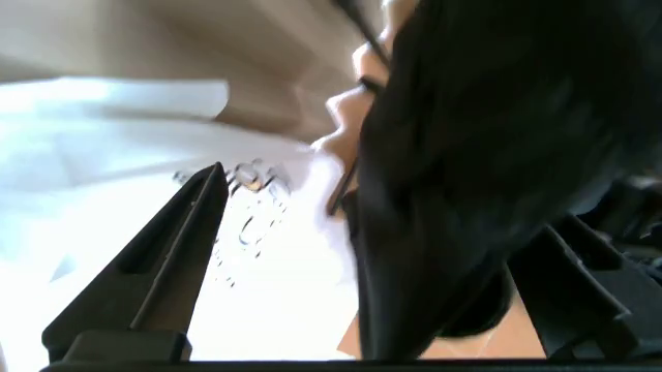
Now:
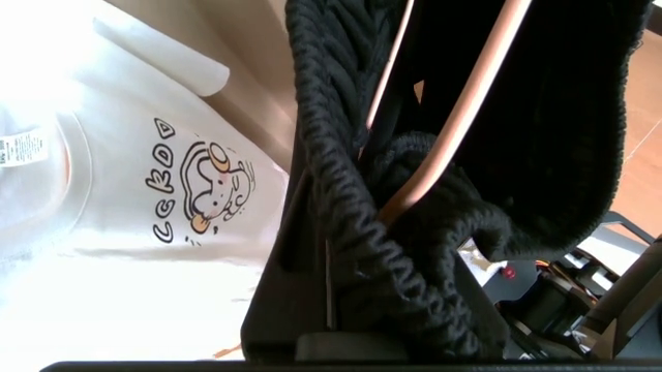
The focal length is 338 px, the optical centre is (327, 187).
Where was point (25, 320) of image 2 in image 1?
out of view
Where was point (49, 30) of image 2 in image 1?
[42, 142]
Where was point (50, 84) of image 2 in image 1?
[67, 201]
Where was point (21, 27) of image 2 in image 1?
[16, 153]
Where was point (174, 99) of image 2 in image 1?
[185, 141]
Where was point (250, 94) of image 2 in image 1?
[255, 87]
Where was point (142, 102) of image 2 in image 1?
[156, 166]
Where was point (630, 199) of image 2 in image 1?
out of view
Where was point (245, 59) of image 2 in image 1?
[238, 53]
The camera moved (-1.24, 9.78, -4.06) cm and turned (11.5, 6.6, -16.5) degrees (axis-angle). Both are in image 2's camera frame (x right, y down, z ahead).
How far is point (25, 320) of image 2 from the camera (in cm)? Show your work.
Match in image 1: out of view, so can't triangulate
Depth by eye ≈ 23.9 cm
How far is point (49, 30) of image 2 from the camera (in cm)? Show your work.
Match in image 1: (42, 142)
Lens distortion: small
Corrected for the turn = (42, 142) rotated by (-11.5, -6.6, 16.5) degrees = (-3, 117)
Shift in y = 117 - 30 = 87 px
Pixels from centre = 117 - 187 = -70 px
Depth = (focal length · move down - pixels from centre · move ahead) / shift = (338 · 9.78 - (-70) · (-4.06)) / 87 = (3305.64 - 284.2) / 87 = 3021.44 / 87 = 34.7 cm
